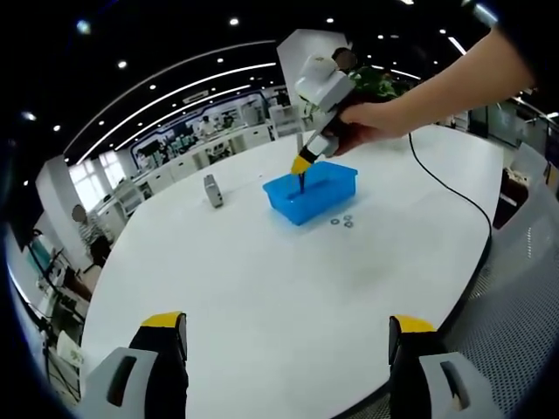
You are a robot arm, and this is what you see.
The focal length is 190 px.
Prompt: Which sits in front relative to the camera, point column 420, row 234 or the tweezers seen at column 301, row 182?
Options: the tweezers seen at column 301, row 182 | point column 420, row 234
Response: point column 420, row 234

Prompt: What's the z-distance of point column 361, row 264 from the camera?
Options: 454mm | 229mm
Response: 229mm

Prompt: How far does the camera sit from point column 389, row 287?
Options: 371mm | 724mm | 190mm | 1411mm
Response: 190mm

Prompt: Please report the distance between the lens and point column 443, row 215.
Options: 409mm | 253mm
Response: 253mm

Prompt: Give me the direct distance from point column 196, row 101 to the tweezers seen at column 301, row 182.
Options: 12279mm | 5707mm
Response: 5707mm

